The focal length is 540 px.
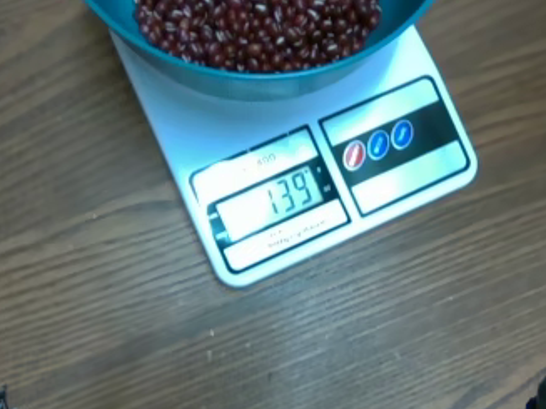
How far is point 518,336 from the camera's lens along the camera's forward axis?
0.289 metres

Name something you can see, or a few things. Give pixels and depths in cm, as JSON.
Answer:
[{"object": "scale", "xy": [408, 189], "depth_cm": 28.7}]

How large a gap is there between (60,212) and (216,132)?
0.307 feet

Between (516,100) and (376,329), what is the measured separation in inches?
6.23

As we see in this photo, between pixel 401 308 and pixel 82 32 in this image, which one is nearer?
pixel 401 308

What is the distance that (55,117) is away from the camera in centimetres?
30.0

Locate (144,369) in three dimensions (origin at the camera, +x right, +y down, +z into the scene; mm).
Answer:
(-66, 84, 273)

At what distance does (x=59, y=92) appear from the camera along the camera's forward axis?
303 millimetres

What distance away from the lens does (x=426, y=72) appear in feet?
0.967

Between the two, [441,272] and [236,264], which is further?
[441,272]

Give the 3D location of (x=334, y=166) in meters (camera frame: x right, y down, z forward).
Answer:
(0.032, -0.020, 0.283)

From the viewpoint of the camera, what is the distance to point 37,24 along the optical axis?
0.311 metres

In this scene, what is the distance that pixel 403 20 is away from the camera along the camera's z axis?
0.232m

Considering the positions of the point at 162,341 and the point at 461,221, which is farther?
the point at 461,221

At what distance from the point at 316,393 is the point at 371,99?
0.156 meters

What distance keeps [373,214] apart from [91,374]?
0.166 metres

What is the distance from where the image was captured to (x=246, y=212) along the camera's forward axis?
0.276m

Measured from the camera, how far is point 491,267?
0.296 metres
